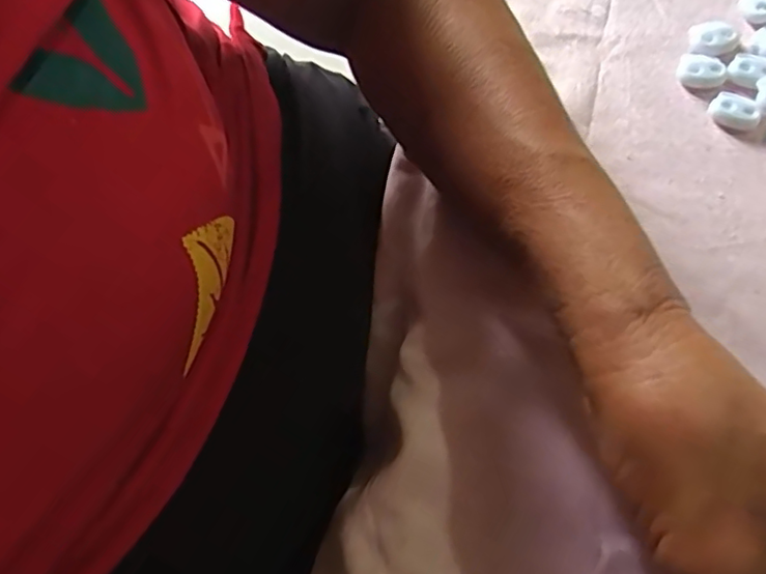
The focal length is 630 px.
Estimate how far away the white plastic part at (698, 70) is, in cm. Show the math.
Edge pixels: (676, 72), (727, 72)
Actual size ≈ 2.4 cm
Apparent size = 727 - 676 = 51 px
Depth = focal length × actual size / apparent size = 630 × 2.4 / 51 = 29.6 cm
